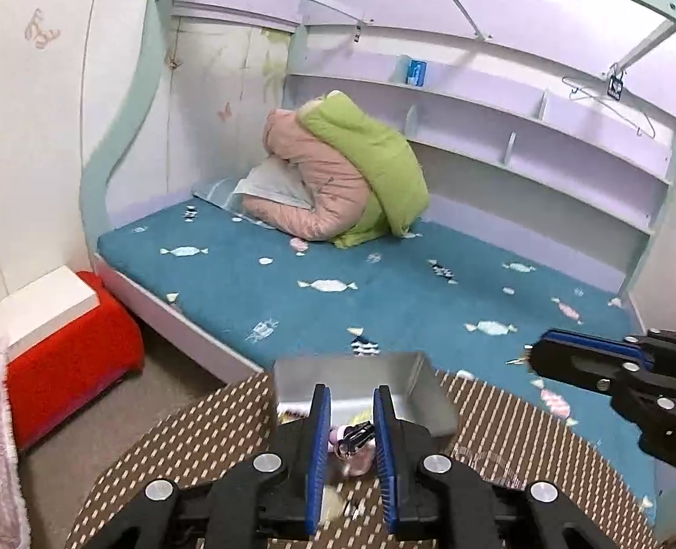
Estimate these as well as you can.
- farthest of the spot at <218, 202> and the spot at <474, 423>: the spot at <218, 202>
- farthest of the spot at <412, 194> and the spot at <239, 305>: the spot at <412, 194>
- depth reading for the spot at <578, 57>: 101.0 centimetres
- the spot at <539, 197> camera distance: 136.2 centimetres
